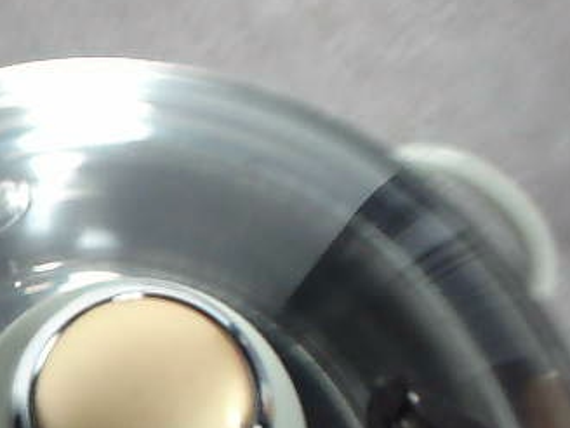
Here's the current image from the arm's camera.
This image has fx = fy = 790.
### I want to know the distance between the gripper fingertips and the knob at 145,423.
about 0.9 centimetres

